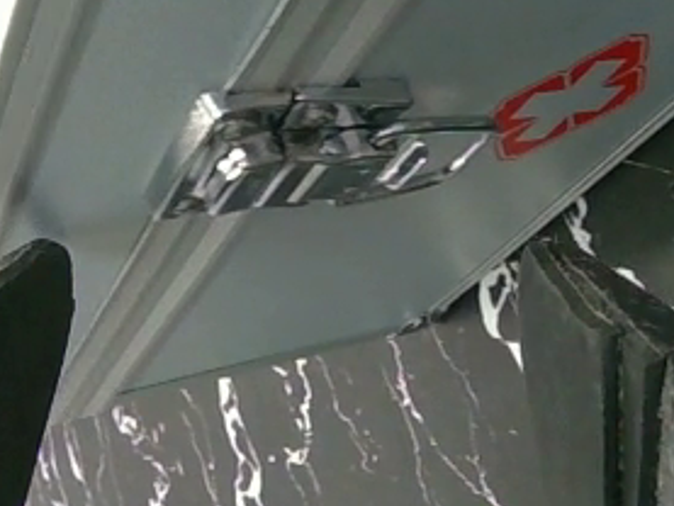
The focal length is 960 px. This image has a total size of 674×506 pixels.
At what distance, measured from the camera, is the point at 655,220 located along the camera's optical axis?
9.09 inches

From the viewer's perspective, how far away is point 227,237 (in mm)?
175

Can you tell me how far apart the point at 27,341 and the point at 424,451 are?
0.209m

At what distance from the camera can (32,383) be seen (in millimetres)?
133

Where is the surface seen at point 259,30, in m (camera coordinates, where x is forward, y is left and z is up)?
(0.120, 0.010, 0.028)

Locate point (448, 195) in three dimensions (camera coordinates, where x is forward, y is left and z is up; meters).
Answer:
(0.205, -0.024, 0.012)

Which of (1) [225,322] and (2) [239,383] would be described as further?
(2) [239,383]

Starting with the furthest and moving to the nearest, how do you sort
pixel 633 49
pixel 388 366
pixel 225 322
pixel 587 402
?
pixel 388 366, pixel 225 322, pixel 633 49, pixel 587 402

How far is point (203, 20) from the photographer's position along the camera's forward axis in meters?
0.114

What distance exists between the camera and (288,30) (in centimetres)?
12.2

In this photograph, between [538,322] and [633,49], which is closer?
[538,322]

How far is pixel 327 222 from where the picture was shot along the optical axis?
18.9 cm

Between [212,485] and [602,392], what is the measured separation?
1.227ft

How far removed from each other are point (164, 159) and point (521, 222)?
128 millimetres

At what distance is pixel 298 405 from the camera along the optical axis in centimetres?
38.5

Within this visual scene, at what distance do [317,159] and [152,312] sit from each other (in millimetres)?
66

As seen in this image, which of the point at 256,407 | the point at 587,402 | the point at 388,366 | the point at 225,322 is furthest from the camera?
the point at 256,407

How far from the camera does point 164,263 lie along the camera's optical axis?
0.175 metres

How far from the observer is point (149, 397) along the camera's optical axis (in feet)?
1.678

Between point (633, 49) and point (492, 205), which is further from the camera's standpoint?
point (492, 205)

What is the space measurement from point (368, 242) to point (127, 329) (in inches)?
2.14

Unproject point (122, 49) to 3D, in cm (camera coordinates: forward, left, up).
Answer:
(11.3, 2.6, 2.4)
